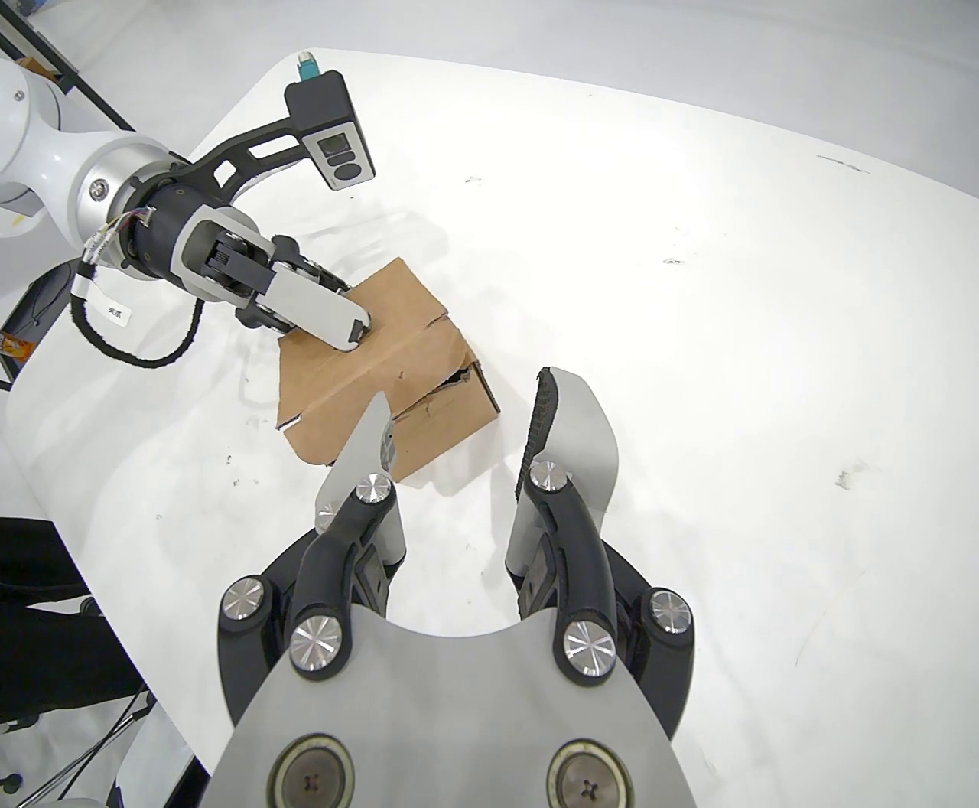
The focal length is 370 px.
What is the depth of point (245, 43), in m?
1.91
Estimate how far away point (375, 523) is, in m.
0.08
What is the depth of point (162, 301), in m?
0.36
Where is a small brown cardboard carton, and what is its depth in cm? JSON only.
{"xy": [413, 354], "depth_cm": 15.6}
